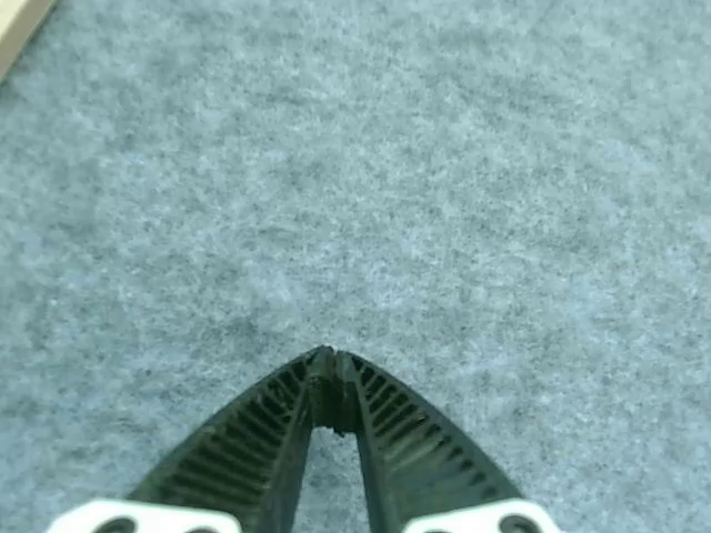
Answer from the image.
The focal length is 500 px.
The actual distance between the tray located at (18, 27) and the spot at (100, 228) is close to 5.5cm.
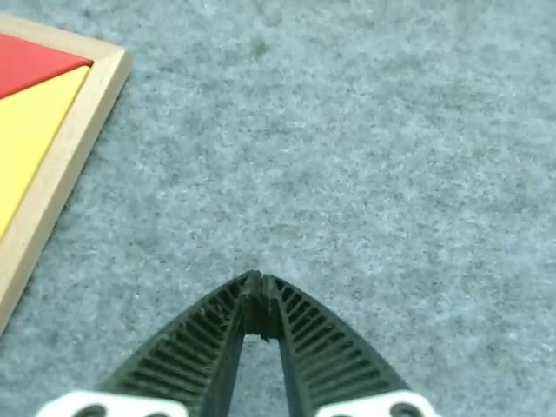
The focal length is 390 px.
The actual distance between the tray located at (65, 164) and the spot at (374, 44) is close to 13.2cm.
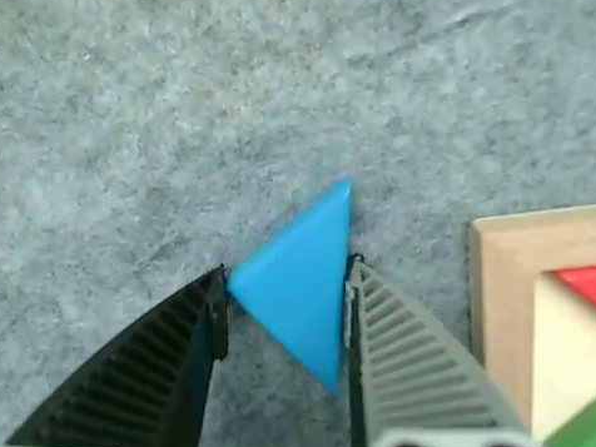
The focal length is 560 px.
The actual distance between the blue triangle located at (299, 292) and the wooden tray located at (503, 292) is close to 4.1cm.
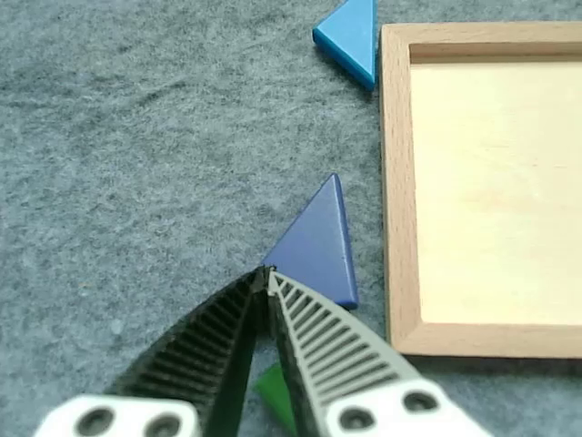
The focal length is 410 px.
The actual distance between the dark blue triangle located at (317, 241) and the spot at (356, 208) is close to 2.4cm.
